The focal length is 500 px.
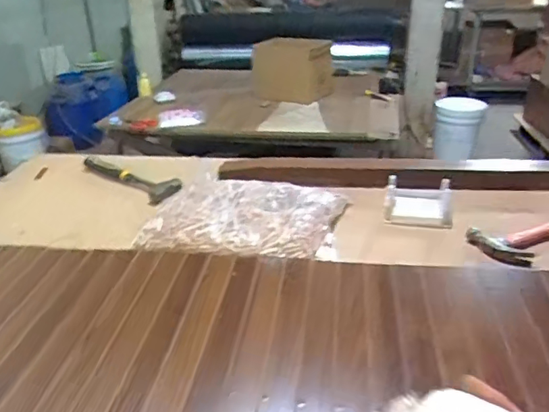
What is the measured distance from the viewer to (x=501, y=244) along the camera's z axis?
791mm

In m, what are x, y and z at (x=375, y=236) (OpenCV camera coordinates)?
(0.178, 0.054, 0.896)

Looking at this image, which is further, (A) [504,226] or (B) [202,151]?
(B) [202,151]

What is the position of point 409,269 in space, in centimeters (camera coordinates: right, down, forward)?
(19.4, 9.2, 73.1)

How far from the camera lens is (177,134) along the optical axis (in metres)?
2.100

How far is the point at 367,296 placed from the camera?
711mm

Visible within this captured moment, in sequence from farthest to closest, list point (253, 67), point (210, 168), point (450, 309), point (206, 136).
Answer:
point (253, 67) > point (206, 136) > point (210, 168) > point (450, 309)

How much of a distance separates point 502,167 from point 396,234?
0.931 ft

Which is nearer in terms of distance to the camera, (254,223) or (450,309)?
(450,309)

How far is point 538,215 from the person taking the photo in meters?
0.912

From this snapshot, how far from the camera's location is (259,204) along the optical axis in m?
0.905

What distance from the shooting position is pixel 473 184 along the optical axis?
3.299 ft

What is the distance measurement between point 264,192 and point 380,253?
0.781ft

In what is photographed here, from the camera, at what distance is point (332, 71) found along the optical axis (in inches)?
107.92

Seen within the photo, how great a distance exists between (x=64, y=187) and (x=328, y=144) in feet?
3.891

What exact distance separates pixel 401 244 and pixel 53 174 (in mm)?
744

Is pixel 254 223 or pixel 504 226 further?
pixel 504 226

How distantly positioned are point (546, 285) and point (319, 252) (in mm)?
314

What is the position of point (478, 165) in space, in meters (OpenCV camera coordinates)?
(0.398, -0.078, 1.006)

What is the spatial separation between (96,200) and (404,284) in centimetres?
62.4

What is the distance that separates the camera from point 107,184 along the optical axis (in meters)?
1.041

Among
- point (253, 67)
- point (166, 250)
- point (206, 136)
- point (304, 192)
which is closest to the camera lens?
point (166, 250)

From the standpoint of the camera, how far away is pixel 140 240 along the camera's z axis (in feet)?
2.761
